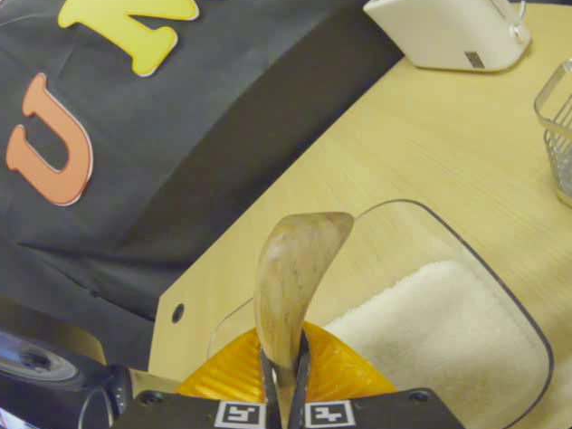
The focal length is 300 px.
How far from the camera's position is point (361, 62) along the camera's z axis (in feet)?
1.572

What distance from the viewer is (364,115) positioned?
503mm

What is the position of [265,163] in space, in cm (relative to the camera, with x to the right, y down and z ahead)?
(-4.1, -12.0, 60.5)

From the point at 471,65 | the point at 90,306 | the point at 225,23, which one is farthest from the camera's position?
the point at 90,306

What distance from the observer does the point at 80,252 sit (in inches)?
28.53

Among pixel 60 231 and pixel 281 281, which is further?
pixel 60 231

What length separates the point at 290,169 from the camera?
592 millimetres

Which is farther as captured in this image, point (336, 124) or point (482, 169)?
point (336, 124)

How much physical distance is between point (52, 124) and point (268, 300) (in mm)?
716

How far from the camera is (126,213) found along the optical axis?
2.140ft

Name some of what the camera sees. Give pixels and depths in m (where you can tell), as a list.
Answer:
- wooden spoon [291,275]: 0.104 m
- rice tray [519,334]

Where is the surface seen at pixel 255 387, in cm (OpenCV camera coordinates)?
(-1.0, 6.6, 8.3)

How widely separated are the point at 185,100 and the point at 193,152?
0.121 m

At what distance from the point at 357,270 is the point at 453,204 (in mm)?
130

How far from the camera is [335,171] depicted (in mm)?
469

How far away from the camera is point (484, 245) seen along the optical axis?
0.721 feet

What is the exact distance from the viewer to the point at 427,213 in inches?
11.45

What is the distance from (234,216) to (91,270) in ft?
1.697
